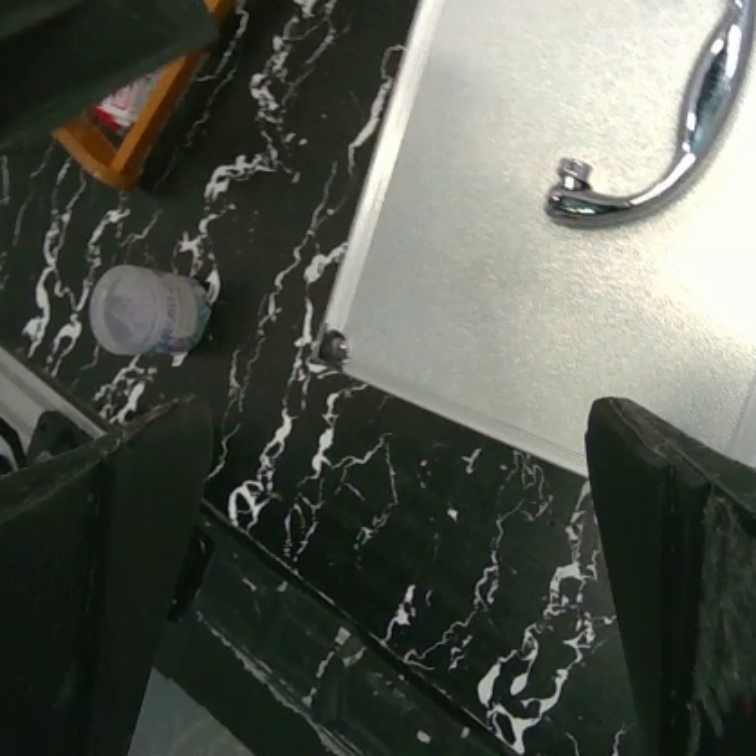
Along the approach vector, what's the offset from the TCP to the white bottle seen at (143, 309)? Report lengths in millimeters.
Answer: 222 mm.
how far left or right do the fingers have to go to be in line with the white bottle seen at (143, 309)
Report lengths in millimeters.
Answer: Left 177 mm.
